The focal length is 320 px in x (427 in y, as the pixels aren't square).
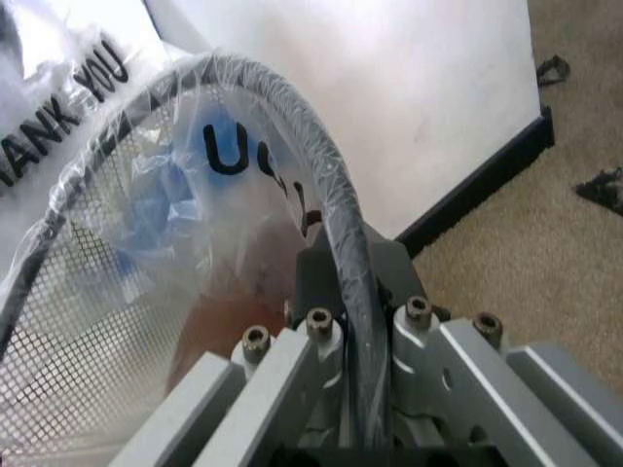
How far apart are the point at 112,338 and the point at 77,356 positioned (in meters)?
0.020

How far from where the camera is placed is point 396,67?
1.360ft

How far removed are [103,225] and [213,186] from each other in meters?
0.073

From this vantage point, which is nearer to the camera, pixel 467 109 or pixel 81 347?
pixel 81 347

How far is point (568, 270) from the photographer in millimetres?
423

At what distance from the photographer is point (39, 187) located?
1.127 feet

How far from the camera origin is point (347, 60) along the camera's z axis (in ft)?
1.303

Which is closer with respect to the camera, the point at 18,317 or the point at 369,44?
the point at 18,317

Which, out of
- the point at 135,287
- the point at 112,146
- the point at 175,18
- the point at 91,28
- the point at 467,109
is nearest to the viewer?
the point at 112,146

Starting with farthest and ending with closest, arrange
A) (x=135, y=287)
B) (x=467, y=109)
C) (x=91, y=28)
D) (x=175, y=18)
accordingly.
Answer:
(x=467, y=109)
(x=175, y=18)
(x=91, y=28)
(x=135, y=287)

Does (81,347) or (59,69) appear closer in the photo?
(81,347)

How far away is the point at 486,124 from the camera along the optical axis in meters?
0.482

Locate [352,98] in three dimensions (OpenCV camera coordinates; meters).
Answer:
(0.060, -0.137, 0.420)

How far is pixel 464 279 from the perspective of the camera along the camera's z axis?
489 mm

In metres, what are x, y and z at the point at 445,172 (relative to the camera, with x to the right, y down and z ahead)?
(0.219, -0.076, 0.502)

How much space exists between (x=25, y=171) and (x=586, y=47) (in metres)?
0.877

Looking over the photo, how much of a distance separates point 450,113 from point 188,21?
360mm

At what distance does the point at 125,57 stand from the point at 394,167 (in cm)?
35.7

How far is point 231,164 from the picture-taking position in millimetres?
170

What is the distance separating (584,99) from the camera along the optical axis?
0.529 m

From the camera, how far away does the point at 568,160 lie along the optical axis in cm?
49.4

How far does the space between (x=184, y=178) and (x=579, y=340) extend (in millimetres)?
466

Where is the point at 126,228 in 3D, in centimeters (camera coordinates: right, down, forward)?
(-11.3, -0.4, 19.8)
